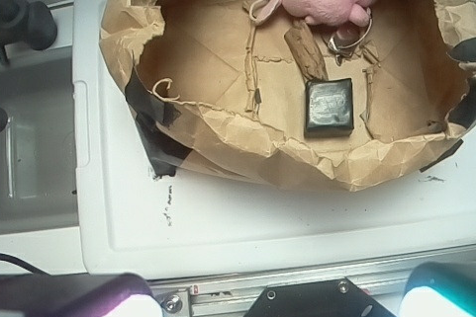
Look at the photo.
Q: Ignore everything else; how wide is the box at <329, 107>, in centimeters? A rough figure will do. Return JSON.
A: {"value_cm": 4}
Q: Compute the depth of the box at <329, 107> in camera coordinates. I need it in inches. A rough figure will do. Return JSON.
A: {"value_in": 11}
